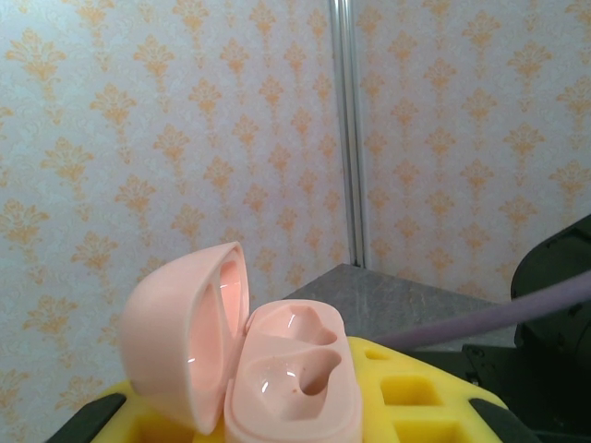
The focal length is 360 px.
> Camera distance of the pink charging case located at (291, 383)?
~68 millimeters.
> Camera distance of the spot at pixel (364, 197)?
~850 millimeters.
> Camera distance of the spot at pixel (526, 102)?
~583 millimeters.
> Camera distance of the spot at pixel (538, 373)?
~156 millimeters.
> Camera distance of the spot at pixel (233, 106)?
~614 millimeters.
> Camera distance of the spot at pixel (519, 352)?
~169 millimeters.
